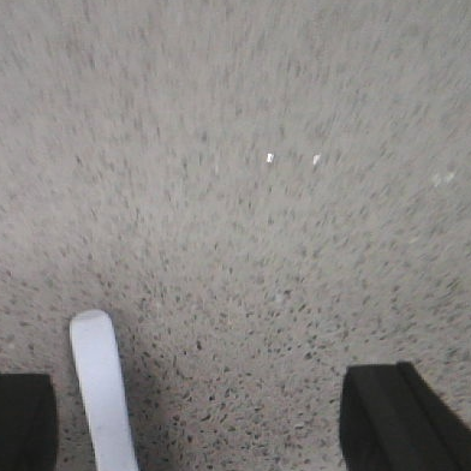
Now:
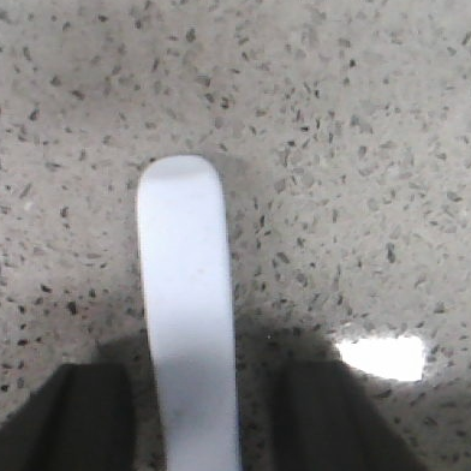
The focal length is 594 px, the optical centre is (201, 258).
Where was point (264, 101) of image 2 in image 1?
[128, 281]
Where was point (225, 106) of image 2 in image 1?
[109, 285]
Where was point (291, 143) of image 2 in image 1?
[143, 299]
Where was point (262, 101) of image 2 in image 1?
[127, 281]
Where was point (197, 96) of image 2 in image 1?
[95, 283]
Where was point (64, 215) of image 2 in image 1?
[31, 348]
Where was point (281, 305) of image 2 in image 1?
[148, 377]
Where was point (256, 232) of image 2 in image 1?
[131, 343]
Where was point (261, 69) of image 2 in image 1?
[124, 267]
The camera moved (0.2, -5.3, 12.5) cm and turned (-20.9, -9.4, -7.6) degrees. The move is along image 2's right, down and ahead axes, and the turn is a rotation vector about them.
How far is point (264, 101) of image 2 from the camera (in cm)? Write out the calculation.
Match in image 1: (128, 281)
Lens distortion: small
Corrected for the turn = (128, 281) rotated by (20.9, 9.4, 7.6) degrees = (238, 54)
Disparity in y = 54 - 101 = -47 px
Pixels from centre = 54 - 258 = -204 px
Depth = (focal length × move down - pixels from centre × move ahead) / disparity = (594 × (-5.3) - (-204) × 12.5) / (-47) = (-3148.2 - (-2550)) / (-47) = -598.2 / (-47) = 12.7 cm
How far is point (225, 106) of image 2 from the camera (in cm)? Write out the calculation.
Match in image 1: (109, 285)
Lens distortion: small
Corrected for the turn = (109, 285) rotated by (20.9, 9.4, 7.6) degrees = (218, 56)
Disparity in y = 56 - 106 = -50 px
Pixels from centre = 56 - 258 = -202 px
Depth = (focal length × move down - pixels from centre × move ahead) / disparity = (594 × (-5.3) - (-202) × 12.5) / (-50) = (-3148.2 - (-2525)) / (-50) = -623.2 / (-50) = 12.5 cm
